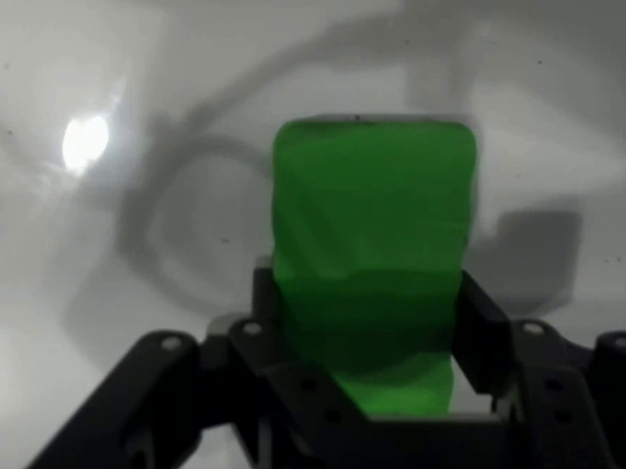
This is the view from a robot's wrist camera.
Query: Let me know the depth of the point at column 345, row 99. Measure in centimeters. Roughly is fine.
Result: 16
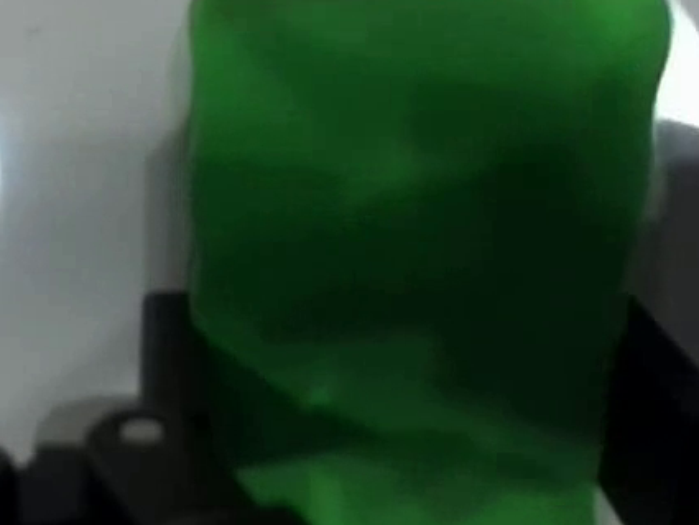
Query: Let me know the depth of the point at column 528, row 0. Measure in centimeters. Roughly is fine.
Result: 14
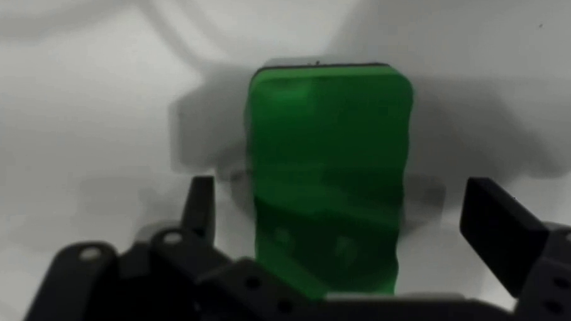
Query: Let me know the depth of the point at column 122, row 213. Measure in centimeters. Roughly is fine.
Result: 18
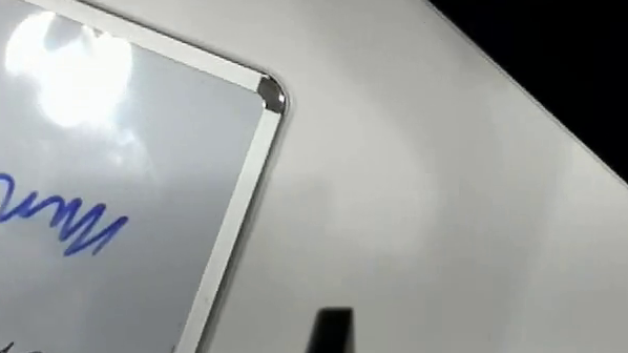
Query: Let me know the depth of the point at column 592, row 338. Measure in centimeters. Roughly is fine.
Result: 49
